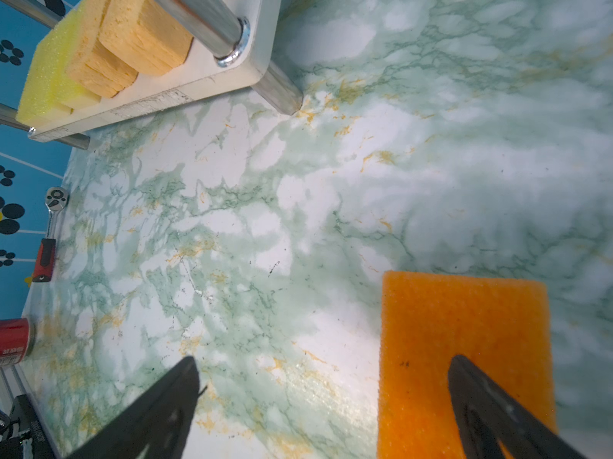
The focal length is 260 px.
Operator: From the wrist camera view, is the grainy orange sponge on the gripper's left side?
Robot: No
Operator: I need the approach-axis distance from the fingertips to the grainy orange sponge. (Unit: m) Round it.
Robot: 0.02
